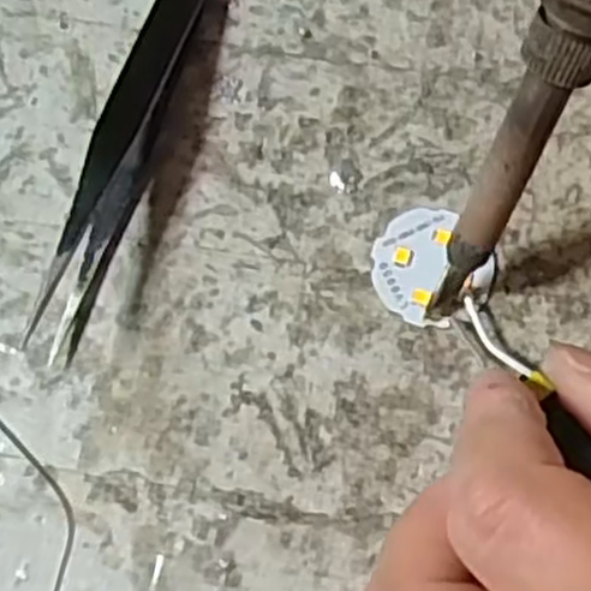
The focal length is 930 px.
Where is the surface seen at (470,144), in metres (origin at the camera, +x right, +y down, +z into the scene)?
(0.037, -0.031, 0.190)

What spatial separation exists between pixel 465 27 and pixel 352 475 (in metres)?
0.097

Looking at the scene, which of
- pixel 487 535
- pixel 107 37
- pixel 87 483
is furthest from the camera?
pixel 107 37

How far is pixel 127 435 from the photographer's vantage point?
0.181 m

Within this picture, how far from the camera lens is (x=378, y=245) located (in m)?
0.185

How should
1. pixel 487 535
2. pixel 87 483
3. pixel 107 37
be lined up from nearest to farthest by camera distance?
pixel 487 535
pixel 87 483
pixel 107 37

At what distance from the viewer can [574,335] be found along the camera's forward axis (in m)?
0.181

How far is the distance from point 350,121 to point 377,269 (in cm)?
3.3

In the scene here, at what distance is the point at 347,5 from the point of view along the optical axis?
19.9 cm

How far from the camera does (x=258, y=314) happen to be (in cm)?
18.5

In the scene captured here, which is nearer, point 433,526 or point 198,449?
point 433,526

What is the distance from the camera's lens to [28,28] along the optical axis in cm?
20.1

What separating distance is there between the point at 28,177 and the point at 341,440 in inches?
3.29

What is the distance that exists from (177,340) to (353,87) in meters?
0.064

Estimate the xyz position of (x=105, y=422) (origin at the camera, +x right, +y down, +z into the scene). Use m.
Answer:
(-0.036, 0.024, 0.181)

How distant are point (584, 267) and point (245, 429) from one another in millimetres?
75

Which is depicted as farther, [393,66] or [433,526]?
[393,66]

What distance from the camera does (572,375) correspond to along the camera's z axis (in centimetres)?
16.2

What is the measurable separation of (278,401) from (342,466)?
0.057ft

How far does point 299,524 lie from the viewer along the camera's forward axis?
0.175 meters

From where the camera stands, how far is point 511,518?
124mm

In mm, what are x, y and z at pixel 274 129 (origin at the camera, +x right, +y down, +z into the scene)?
(-4, -35, 194)

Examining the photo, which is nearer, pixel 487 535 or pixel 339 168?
pixel 487 535
